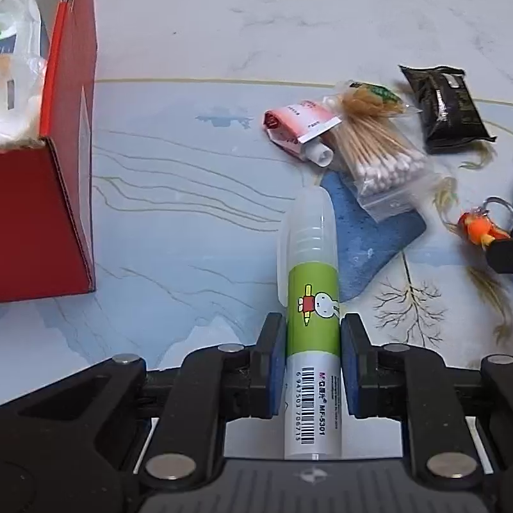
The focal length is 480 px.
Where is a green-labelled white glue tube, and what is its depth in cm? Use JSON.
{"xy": [308, 247], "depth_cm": 16.6}
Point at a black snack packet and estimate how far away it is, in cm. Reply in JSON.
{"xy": [450, 120], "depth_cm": 33.2}
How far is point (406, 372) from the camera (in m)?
0.096
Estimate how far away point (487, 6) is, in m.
0.535
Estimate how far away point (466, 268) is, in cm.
28.0
